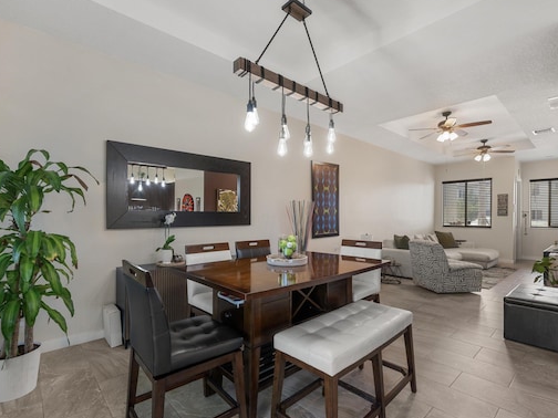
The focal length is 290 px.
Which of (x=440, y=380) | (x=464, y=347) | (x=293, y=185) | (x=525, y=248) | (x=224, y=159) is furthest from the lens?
(x=525, y=248)

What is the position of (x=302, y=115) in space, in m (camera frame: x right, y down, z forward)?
(0.37, -1.49, 4.81)

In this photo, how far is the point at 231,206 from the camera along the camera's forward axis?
396 centimetres

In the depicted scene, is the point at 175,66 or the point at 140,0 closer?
the point at 140,0

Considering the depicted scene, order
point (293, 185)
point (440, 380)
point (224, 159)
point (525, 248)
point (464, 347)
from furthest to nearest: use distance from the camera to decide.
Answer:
point (525, 248) → point (293, 185) → point (224, 159) → point (464, 347) → point (440, 380)

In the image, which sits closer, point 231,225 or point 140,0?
point 140,0

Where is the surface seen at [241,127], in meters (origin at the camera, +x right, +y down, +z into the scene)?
(-0.52, -1.12, 4.11)

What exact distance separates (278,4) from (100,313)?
3.30 metres

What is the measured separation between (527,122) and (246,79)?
182 inches

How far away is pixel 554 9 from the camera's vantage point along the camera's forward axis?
2.42 meters

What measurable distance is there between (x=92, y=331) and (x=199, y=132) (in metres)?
2.47

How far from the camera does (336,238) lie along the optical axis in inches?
220

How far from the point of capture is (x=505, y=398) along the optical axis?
81.0 inches

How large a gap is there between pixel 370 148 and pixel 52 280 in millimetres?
6140

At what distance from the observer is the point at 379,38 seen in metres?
2.88

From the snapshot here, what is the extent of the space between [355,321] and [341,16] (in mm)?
2565

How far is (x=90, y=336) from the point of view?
2776 millimetres

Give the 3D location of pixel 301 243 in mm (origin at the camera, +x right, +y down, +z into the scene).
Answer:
(342, 546, 4557)

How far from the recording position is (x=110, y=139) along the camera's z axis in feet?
9.62

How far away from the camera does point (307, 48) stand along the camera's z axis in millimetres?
3180

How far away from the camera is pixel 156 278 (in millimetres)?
2757

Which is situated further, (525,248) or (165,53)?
(525,248)

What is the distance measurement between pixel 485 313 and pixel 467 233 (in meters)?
5.61
